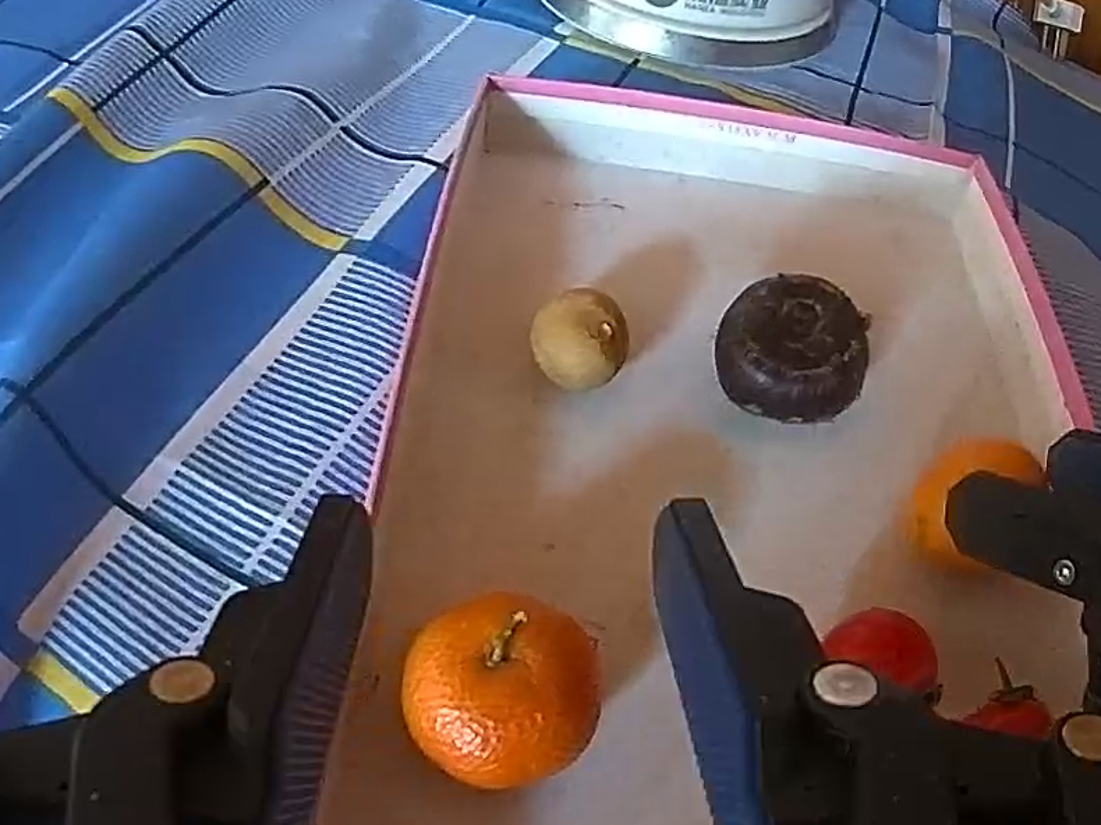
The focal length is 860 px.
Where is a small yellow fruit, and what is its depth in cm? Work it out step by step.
Location: (580, 337)
Opposite edges: (557, 294), (602, 384)
Size in the image = √((602 − 557)² + (384 − 294)²) = 101 px
True size ≈ 2.6 cm
Distance from the camera = focal length × true size / size in the image = 860 × 2.6 / 101 = 22.1 cm
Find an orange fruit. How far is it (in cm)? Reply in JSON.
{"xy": [502, 677], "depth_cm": 14.3}
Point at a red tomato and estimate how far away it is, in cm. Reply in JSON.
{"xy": [881, 640], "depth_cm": 16.2}
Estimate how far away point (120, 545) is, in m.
0.191
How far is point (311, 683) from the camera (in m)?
0.085
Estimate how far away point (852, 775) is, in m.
0.064
